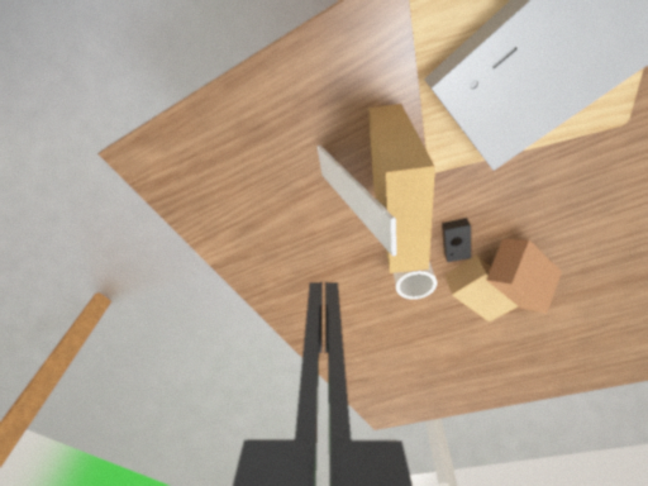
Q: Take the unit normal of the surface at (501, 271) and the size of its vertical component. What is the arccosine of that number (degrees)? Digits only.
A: 90
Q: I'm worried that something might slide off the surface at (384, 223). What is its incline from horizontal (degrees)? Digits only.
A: 68
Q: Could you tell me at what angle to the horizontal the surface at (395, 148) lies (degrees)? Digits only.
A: 90
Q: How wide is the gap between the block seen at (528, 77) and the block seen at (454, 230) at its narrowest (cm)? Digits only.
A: 11
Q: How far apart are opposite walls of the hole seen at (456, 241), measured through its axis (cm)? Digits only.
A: 2
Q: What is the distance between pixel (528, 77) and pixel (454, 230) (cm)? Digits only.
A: 23
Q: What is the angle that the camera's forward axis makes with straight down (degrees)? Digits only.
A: 39
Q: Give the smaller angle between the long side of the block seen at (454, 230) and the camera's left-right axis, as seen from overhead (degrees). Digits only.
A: 74
